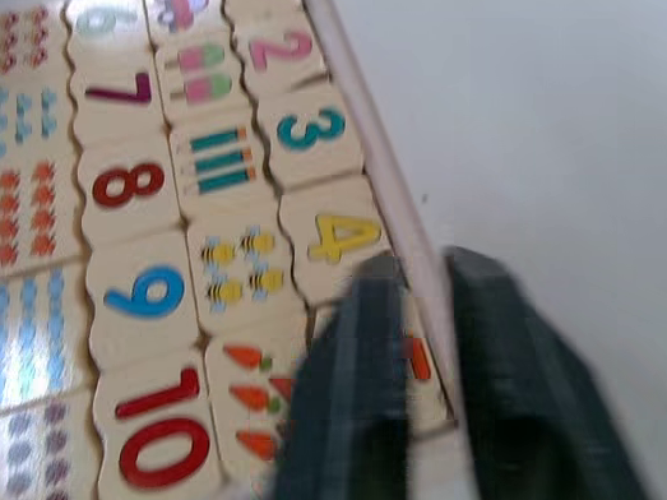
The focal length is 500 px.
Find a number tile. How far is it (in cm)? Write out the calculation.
Position in the image: (138, 279)
Opposite edges: (94, 311), (191, 287)
Span in pixels = √((191 − 94)² + (311 − 287)²) = 100 px
True span ≈ 2.6 cm
Depth = focal length × true span ÷ span in pixels = 500 × 2.6 ÷ 100 = 13.0 cm
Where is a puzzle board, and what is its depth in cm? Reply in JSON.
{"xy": [191, 185], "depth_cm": 14.7}
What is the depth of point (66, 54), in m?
0.170
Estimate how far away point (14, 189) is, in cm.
14.8
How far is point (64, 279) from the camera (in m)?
0.135
